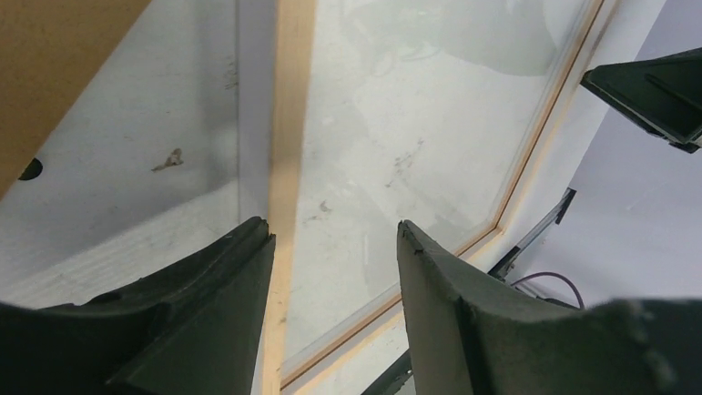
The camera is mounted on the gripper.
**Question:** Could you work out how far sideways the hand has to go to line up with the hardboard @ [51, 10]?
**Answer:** Left 6.2 centimetres.

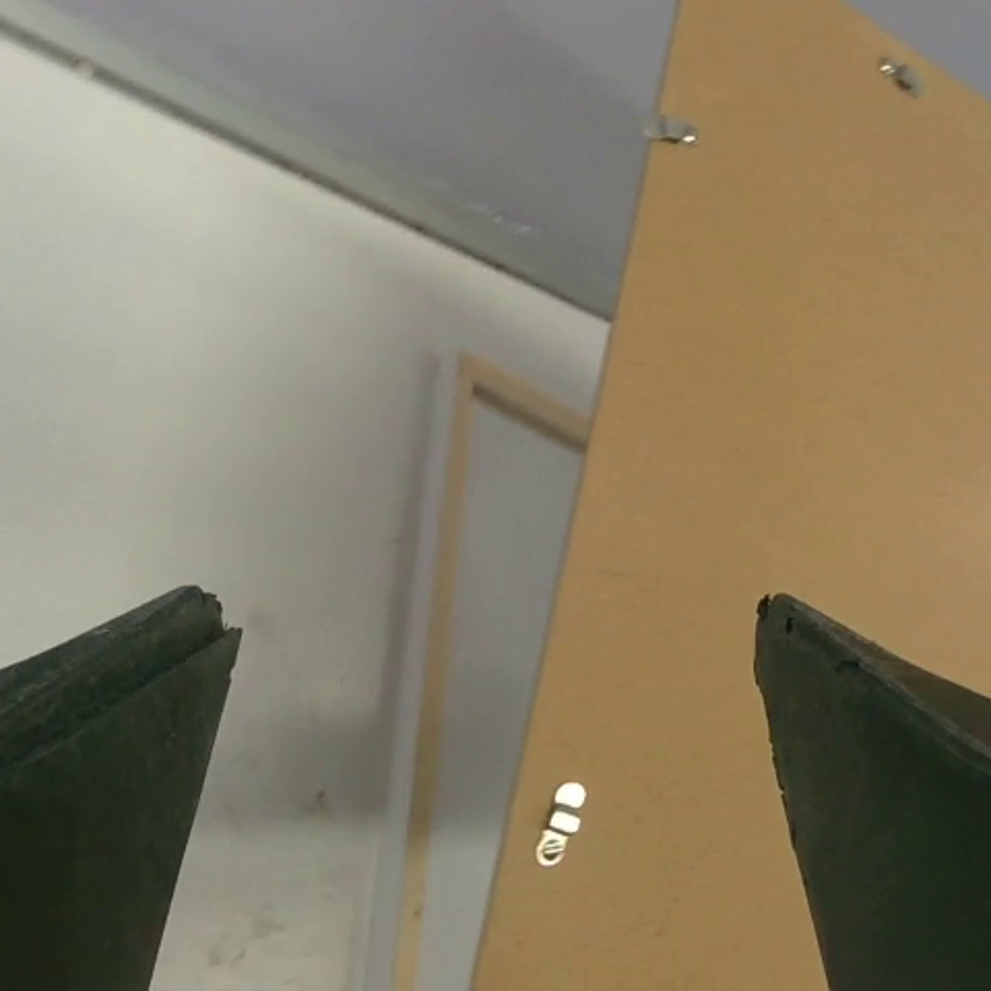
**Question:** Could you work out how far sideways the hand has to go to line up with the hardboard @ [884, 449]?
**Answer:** Right 13.4 centimetres.

